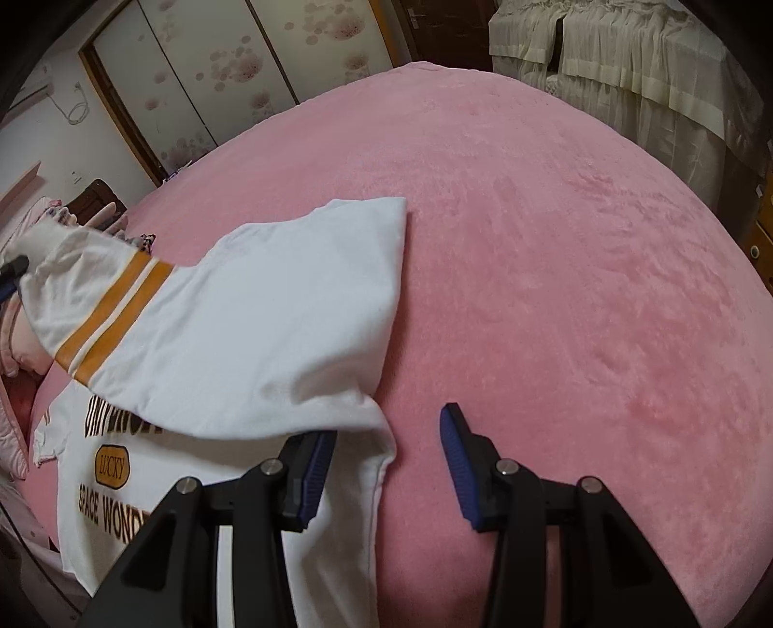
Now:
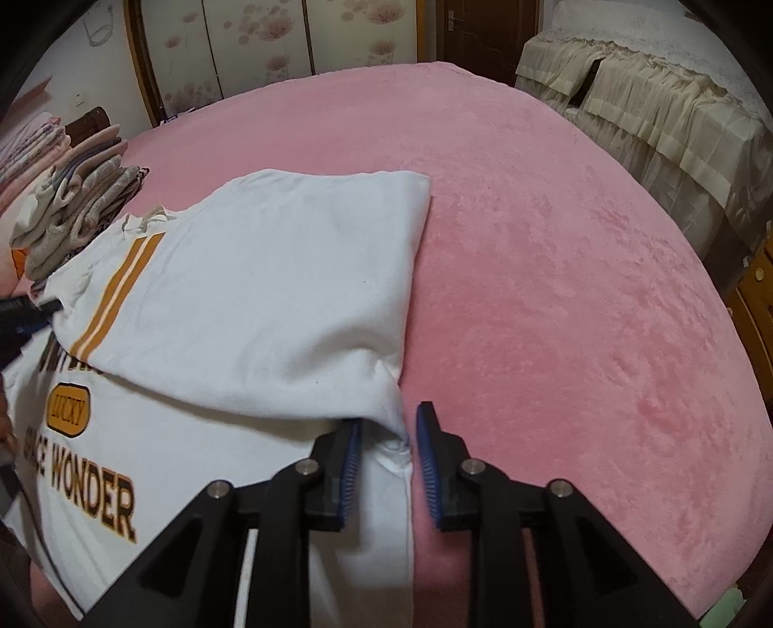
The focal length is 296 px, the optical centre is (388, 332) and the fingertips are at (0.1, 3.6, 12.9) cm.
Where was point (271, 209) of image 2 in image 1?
[254, 260]
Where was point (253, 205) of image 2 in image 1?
[238, 260]
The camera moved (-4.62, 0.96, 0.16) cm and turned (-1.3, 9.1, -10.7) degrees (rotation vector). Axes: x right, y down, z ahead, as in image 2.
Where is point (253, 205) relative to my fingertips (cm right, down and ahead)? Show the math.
In image 1: (238, 260)
Lens distortion: noticeable, but triangulation still works here
Corrected for the turn = (238, 260) rotated by (1.3, -9.1, 10.7) degrees = (191, 211)
Disparity in x = 191 − 253 = -62 px
Pixels from centre = 191 − 388 = -197 px
Depth = (focal length × move right − pixels from centre × move ahead) ÷ disparity = (296 × (-4.62) − (-197) × 0.16) ÷ (-62) = (-1367.52 − (-31.52)) ÷ (-62) = -1336 ÷ (-62) = 21.5 cm
Right of the camera ≈ -11.3 cm
Down from the camera ≈ -10.8 cm
From the fingertips = (right, down, depth) − fingertips = (-11.3, -10.8, 21.5) − (0.1, 3.6, 12.9) = (-11.4, -14.4, 8.6) cm
Is that point where the fingertips would close? no
